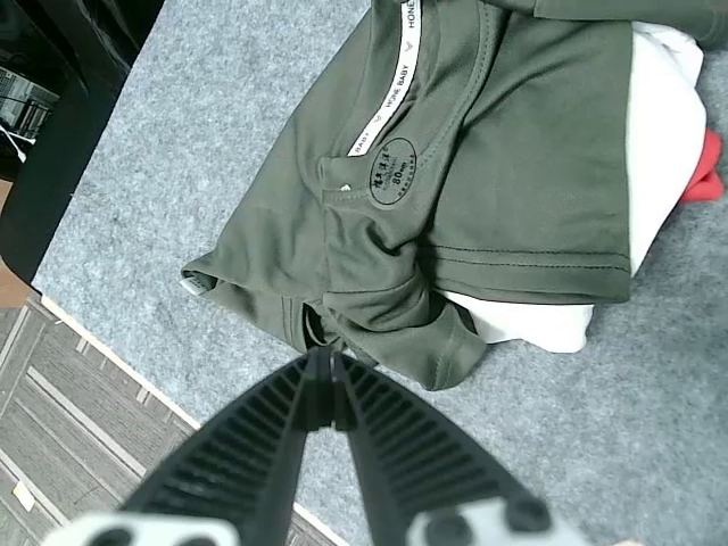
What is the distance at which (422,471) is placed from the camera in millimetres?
89

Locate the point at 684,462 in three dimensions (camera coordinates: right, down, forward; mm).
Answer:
(138, 81, 217)

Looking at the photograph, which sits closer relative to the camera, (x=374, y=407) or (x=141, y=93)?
(x=374, y=407)

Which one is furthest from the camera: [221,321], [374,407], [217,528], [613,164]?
[221,321]

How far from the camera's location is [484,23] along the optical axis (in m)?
0.211

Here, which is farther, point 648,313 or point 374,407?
point 648,313

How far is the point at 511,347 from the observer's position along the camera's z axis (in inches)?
9.56

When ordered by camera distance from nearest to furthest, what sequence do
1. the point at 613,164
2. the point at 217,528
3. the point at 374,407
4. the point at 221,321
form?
the point at 217,528
the point at 374,407
the point at 613,164
the point at 221,321

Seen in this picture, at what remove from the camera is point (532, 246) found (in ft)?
0.650

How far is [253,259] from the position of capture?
0.877ft

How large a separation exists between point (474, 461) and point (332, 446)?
0.207 m

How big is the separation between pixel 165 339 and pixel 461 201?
19.4 centimetres

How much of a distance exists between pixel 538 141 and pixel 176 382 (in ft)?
0.752

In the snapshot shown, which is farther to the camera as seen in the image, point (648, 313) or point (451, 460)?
point (648, 313)

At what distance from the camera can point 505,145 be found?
20.2 cm

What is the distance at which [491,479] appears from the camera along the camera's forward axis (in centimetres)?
8.6

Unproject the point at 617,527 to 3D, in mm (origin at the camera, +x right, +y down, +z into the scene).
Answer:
(112, 110, 221)

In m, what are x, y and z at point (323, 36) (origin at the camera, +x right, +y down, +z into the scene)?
(-0.017, -0.124, 0.279)

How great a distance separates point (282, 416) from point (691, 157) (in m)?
0.192

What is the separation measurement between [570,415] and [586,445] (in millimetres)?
14

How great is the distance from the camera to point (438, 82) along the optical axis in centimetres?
21.7

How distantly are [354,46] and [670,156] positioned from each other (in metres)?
0.147

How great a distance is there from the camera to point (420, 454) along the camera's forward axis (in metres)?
0.093
